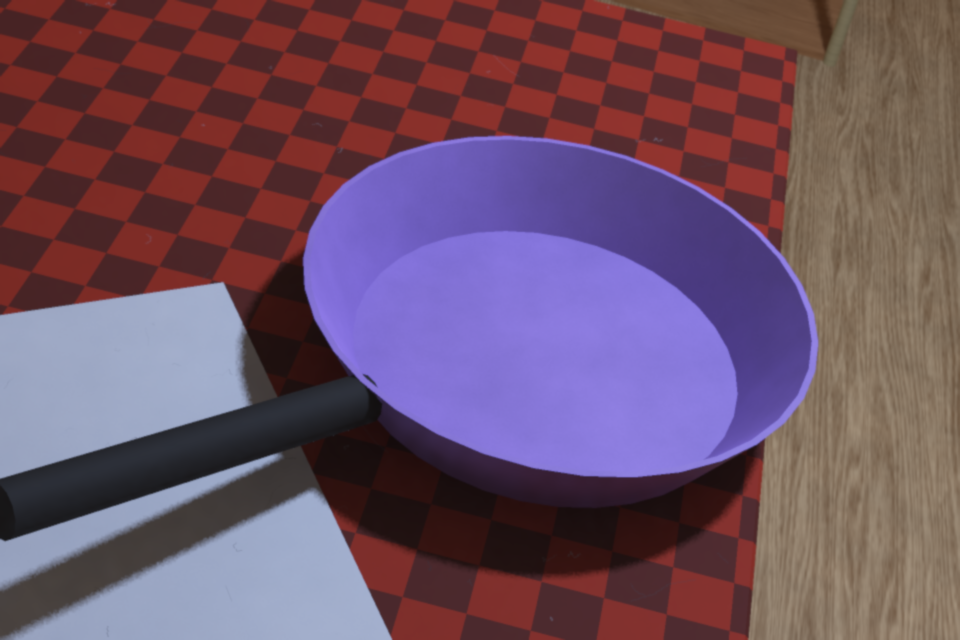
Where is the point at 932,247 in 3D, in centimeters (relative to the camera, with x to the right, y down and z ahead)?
(58.7, -9.4, 208.3)

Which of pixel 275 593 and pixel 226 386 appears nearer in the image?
pixel 275 593

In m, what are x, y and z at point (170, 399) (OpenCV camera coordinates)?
(-0.136, 0.035, 0.706)

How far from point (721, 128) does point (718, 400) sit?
0.246 m

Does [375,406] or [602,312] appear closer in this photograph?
[375,406]

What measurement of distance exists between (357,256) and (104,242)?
0.124 m

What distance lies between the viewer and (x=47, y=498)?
56.4 centimetres

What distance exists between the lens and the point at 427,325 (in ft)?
2.520

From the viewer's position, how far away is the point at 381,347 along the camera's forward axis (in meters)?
0.751

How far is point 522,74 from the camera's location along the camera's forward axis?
0.962m

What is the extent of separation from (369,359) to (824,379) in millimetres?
1191

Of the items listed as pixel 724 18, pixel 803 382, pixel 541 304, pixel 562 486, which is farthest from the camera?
pixel 724 18

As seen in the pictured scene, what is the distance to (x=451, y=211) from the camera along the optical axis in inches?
32.31

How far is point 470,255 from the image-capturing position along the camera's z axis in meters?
0.814

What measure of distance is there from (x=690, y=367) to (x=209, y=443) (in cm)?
26.3

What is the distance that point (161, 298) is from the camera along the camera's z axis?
0.755 m

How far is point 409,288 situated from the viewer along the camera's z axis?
787mm
